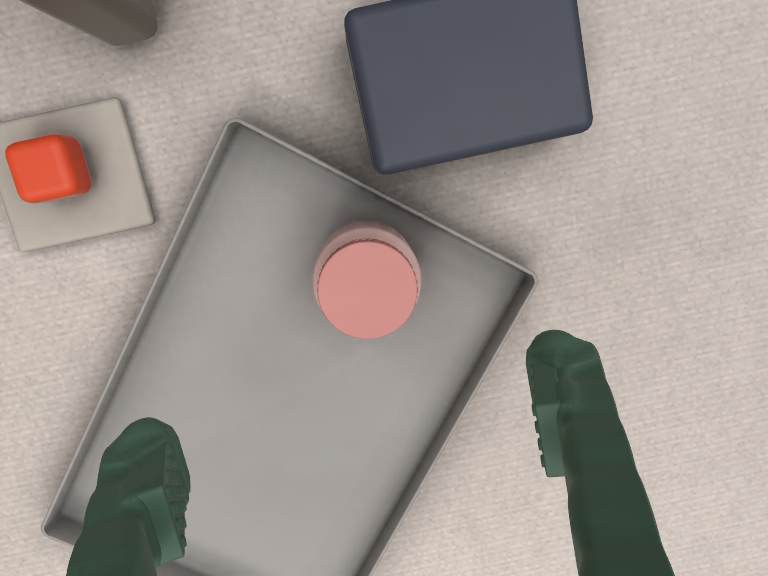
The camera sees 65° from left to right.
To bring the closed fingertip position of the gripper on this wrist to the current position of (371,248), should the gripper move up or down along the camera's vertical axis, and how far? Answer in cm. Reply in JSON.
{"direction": "up", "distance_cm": 5.8}

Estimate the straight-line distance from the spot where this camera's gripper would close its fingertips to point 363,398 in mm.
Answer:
299

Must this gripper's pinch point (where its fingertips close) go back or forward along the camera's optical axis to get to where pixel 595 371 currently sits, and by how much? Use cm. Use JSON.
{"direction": "back", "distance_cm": 2.5}

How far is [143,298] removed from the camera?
1.464 ft

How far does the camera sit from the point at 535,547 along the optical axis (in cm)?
49.8

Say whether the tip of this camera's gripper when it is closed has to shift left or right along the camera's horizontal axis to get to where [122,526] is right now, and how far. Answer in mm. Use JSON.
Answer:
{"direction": "left", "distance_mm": 44}

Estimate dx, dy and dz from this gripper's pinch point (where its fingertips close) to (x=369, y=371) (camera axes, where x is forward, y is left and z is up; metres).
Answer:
(0.291, 0.003, -0.029)

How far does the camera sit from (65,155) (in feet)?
1.266

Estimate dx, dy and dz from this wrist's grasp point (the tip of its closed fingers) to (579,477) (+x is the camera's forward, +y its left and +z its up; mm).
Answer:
(-66, -41, 3)

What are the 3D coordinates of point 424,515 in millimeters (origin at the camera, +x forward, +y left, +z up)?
(488, -33, -185)

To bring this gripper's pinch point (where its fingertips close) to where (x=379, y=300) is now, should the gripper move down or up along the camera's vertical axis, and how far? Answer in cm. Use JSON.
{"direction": "up", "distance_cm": 2.8}

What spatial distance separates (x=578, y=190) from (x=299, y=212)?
8.06 inches

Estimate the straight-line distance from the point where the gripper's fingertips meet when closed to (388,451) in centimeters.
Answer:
31.8

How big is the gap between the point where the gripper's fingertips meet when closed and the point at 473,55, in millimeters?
265

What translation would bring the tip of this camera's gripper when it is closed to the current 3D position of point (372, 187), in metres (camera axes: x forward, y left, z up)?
(0.238, 0.000, 0.103)

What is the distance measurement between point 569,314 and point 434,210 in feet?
0.431

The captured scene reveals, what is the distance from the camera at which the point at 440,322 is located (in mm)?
455

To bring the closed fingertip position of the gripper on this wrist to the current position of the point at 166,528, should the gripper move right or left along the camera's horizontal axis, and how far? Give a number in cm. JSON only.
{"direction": "left", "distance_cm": 4.0}

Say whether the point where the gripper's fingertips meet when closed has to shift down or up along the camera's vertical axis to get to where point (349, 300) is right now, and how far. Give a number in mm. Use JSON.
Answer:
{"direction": "up", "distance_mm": 28}

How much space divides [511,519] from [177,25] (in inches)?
17.71
